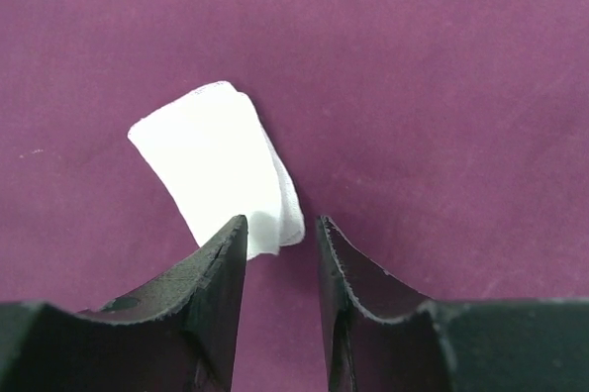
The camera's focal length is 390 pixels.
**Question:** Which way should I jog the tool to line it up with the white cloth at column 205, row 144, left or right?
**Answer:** left

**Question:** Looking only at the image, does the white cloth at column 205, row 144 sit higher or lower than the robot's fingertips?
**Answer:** higher

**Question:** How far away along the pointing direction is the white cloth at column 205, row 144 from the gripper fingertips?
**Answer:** roughly 0.032 m

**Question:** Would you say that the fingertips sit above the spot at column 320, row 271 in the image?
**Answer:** yes

